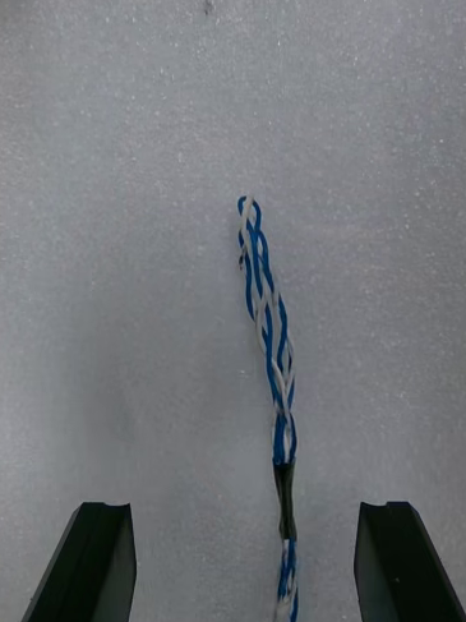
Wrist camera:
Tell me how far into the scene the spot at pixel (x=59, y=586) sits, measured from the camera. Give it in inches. I'd say 3 in.
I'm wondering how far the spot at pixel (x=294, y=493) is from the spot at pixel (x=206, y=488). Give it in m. My estimate is 0.02 m.
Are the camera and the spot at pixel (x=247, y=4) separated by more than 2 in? Yep
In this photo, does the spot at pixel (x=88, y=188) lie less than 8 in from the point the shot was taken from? Yep
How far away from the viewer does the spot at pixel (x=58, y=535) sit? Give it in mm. I'd estimate 133 mm.
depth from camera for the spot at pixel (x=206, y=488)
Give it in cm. Close to 13 cm.
